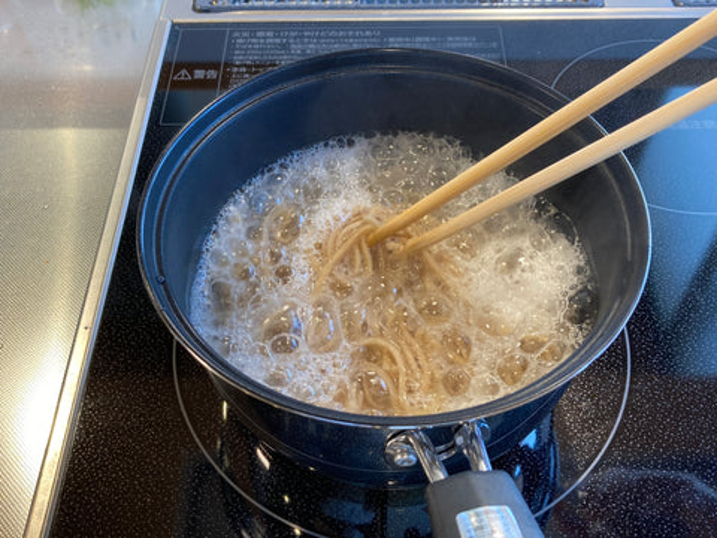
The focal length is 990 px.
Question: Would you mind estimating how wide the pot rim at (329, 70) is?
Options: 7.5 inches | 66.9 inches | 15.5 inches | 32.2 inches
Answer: 7.5 inches

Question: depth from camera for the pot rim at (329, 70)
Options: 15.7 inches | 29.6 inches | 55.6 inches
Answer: 15.7 inches

